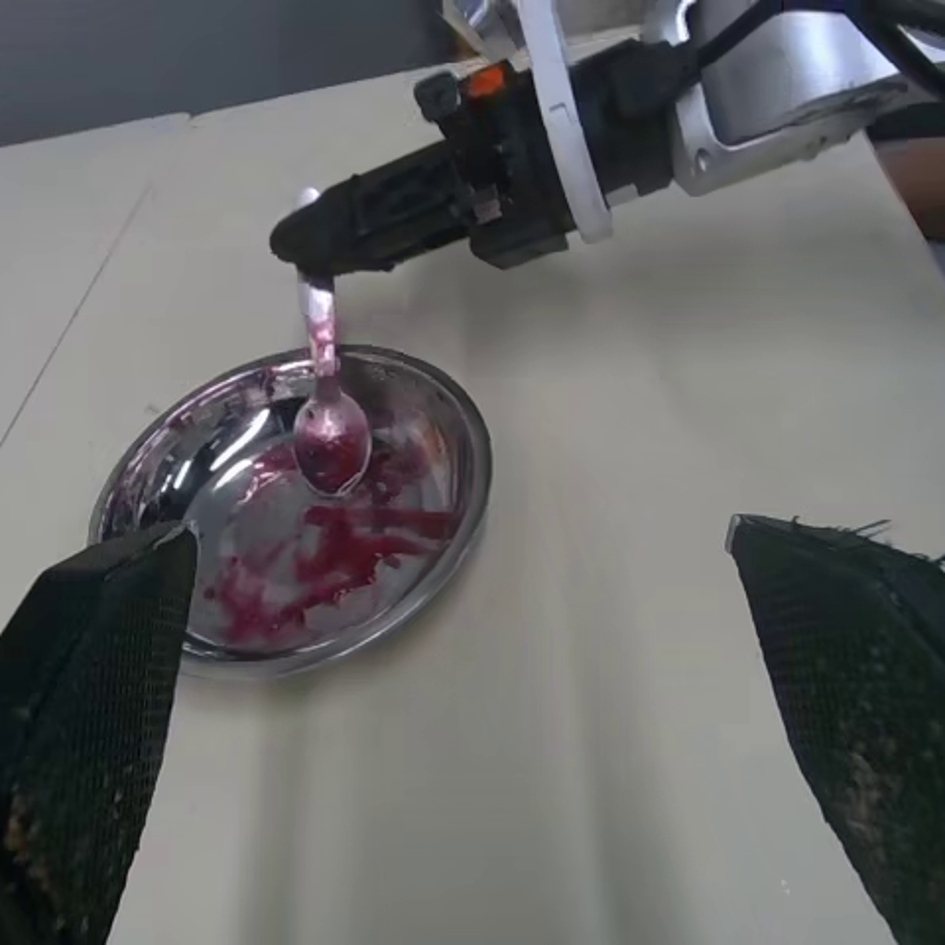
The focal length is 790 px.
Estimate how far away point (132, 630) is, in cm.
7.7
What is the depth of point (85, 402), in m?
0.363
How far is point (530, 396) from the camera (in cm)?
29.6
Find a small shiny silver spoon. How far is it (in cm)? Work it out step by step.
Position in the image: (327, 402)
Opposite edges: (332, 306), (332, 495)
Apparent size = 495 - 306 = 189 px
Real size: about 7.1 cm
Distance = focal length * real size / apparent size = 790 * 7.1 / 189 = 29.7 cm
